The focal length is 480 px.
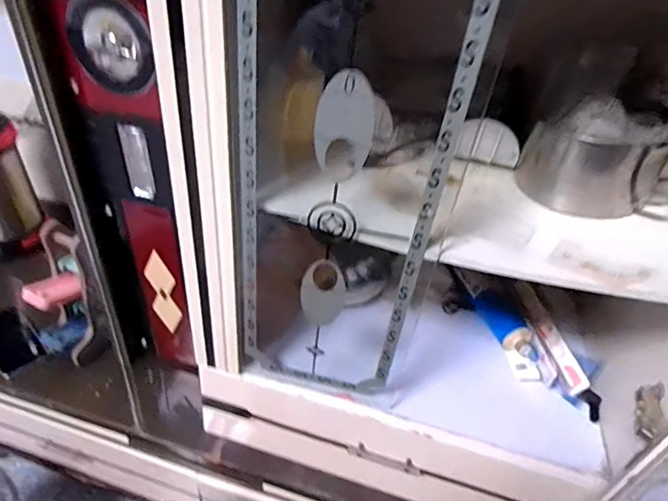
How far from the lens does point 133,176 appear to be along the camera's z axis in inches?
22.94

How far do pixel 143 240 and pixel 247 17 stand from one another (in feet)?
1.448

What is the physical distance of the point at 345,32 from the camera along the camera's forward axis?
601 mm

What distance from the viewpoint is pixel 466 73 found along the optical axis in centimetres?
34.9

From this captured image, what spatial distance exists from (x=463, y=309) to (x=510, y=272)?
29.9 centimetres

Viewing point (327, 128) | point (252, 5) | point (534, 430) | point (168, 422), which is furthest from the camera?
point (168, 422)

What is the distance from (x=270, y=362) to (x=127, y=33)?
410 millimetres

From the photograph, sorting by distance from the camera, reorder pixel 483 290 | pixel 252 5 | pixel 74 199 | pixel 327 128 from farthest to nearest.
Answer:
pixel 483 290, pixel 74 199, pixel 327 128, pixel 252 5

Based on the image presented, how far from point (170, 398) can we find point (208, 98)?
64.8 centimetres

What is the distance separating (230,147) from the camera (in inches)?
16.38

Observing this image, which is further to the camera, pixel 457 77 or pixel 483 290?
pixel 483 290

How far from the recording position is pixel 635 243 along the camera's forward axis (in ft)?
1.560

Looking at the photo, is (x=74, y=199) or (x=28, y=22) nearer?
(x=28, y=22)

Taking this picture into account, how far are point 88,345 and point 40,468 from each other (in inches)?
15.07

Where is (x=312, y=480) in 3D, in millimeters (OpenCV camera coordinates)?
(-34, 343, 709)

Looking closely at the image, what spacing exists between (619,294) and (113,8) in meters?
0.544

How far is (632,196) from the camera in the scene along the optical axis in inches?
19.49

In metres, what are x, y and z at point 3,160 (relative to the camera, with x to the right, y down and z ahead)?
(-0.633, -0.172, 0.867)

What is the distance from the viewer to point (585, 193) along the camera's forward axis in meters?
0.506

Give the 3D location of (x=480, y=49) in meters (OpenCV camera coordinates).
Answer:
(0.100, -0.139, 0.338)

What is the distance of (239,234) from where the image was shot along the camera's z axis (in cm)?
47.6

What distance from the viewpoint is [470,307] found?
73.4 centimetres

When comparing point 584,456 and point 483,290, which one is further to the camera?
point 483,290
